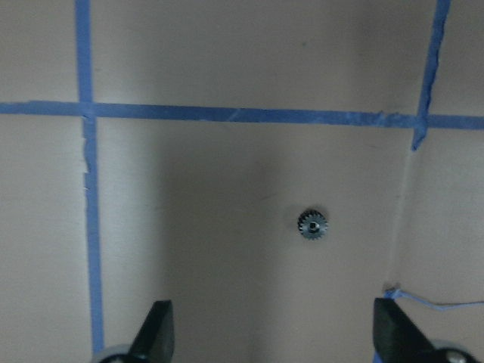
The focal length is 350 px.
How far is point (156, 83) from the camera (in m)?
0.23
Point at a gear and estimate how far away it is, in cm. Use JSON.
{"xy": [311, 222], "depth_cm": 25.8}
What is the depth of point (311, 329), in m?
0.28
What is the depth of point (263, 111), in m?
0.24
